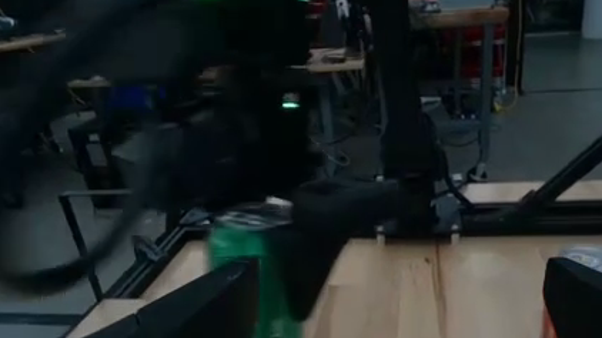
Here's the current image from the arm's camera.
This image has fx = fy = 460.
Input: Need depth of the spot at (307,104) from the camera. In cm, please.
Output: The spot at (307,104) is at a depth of 28.1 cm.
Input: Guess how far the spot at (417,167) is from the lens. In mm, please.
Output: From the lens, the spot at (417,167) is about 612 mm away.
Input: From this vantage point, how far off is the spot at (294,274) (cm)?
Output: From the lens, the spot at (294,274) is about 27.7 cm away.
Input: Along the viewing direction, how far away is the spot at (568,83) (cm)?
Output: From the lens, the spot at (568,83) is about 444.0 cm away.
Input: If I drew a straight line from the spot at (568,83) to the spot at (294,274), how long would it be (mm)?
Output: Taking depth into account, the spot at (568,83) and the spot at (294,274) are 5069 mm apart.
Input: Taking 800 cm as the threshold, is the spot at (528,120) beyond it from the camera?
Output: nope
